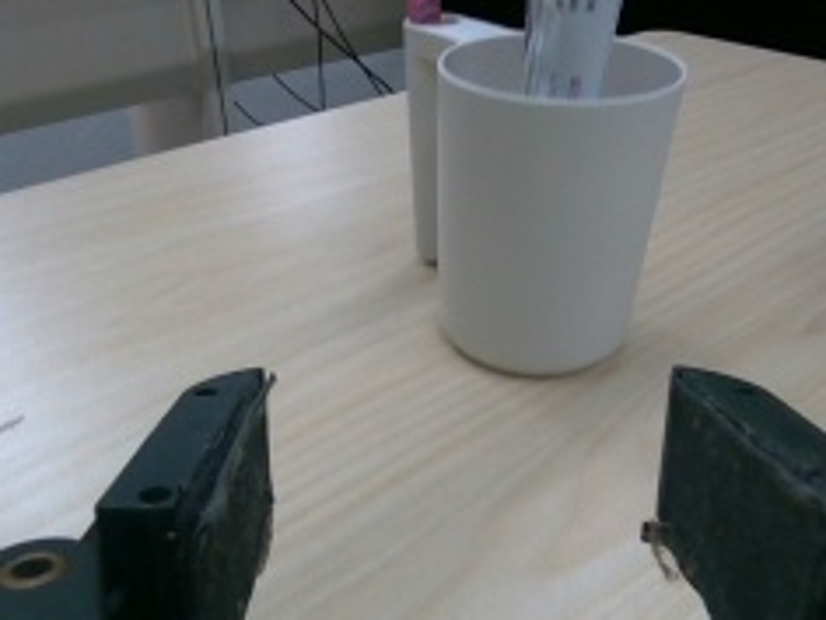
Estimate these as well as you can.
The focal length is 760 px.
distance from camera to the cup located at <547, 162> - 0.22 m
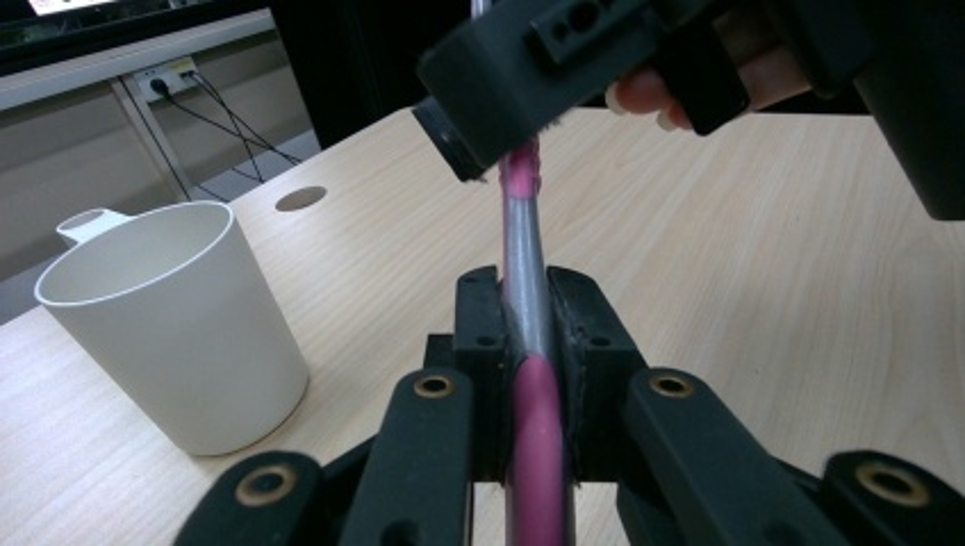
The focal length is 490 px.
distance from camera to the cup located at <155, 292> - 0.17 m
